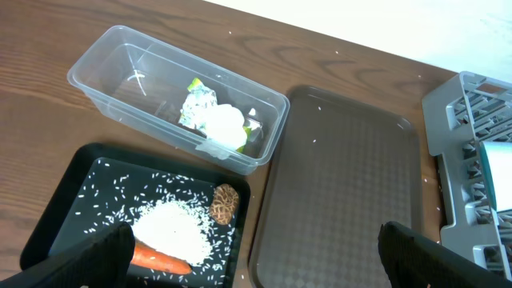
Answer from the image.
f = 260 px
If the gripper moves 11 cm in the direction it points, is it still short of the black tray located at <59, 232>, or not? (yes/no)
yes
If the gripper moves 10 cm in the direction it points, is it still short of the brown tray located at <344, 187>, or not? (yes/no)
yes
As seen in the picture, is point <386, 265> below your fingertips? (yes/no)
yes
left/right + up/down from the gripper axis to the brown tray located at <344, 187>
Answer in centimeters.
16.3 cm right and 21.6 cm down
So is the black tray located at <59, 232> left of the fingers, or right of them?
left
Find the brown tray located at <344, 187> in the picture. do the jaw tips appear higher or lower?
lower
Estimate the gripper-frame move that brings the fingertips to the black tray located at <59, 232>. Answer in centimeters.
28.7 cm left, 20.6 cm down and 20.6 cm forward
